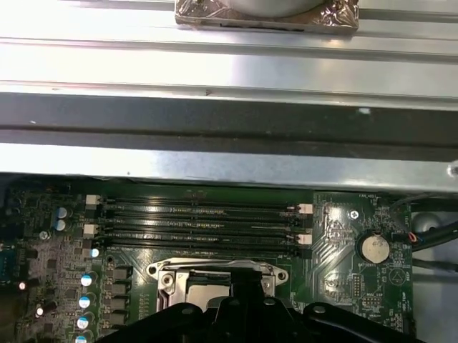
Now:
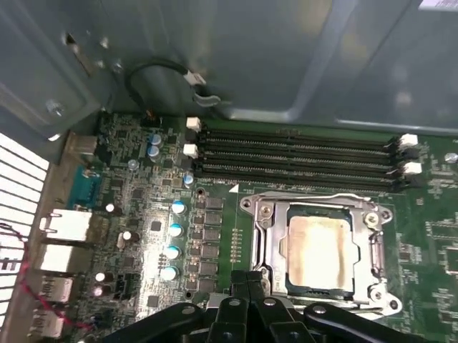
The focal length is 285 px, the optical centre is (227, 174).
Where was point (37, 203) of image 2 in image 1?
out of view
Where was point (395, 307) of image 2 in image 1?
out of view
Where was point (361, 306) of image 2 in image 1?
out of view
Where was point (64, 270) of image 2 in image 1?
out of view
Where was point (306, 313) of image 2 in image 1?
on the gripper
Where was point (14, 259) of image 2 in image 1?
out of view
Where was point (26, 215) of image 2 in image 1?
out of view
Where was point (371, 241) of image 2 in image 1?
hidden
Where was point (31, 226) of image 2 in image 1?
out of view
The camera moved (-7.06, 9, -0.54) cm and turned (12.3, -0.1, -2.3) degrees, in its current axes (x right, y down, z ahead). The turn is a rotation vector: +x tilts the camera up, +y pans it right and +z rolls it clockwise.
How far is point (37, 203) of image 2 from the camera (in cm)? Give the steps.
Same point in image 1: out of view, so can't triangulate
Depth ~ 15.4 cm
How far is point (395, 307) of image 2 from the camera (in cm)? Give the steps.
Same point in image 1: out of view, so can't triangulate
Depth ~ 17.3 cm
